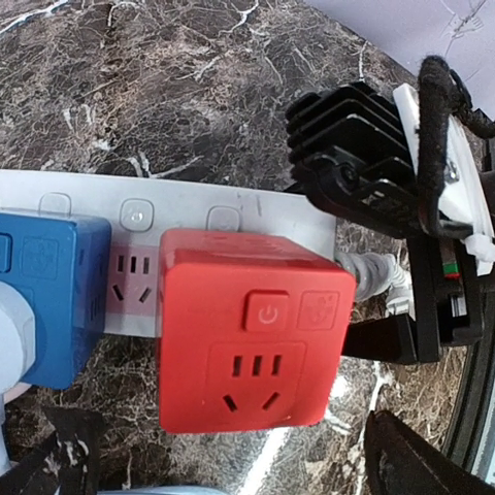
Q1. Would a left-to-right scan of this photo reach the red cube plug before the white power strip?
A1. no

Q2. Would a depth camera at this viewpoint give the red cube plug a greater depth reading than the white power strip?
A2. no

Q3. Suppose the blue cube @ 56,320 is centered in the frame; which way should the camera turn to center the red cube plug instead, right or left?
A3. right

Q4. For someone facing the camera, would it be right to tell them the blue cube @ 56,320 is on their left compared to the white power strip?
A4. no

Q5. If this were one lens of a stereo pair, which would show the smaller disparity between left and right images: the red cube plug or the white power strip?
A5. the white power strip

